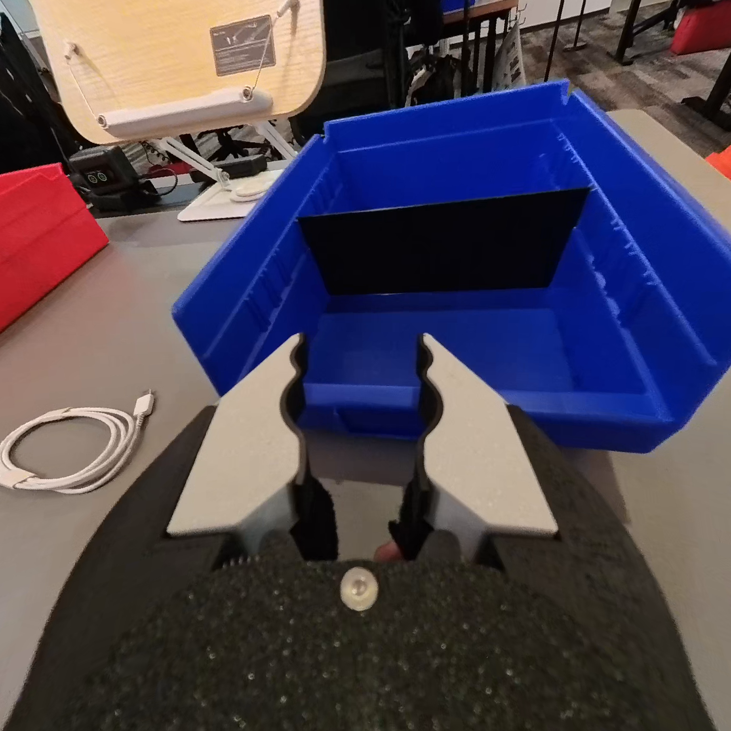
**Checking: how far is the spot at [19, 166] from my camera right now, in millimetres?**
998 millimetres

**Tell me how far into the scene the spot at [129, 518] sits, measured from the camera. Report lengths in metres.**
0.06 metres

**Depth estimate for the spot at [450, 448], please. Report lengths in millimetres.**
78 millimetres

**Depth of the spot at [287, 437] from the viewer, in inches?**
3 inches

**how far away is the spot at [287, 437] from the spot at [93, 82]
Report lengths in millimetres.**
550 millimetres

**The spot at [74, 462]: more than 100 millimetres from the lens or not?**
Yes

